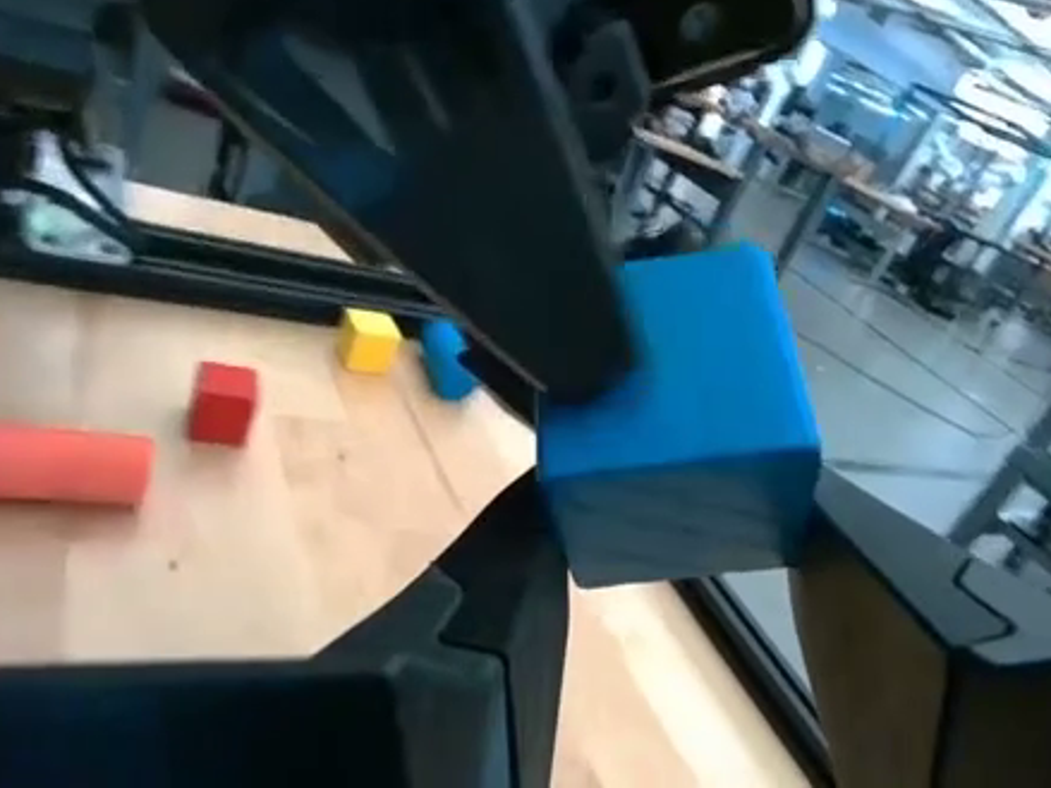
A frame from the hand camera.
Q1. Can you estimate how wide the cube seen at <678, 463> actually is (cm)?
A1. 3.0 centimetres.

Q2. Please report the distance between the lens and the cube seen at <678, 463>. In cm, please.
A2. 8.1 centimetres.

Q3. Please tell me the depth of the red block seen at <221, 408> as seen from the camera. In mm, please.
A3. 385 millimetres.

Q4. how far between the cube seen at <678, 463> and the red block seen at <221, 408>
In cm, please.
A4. 36.1 centimetres.

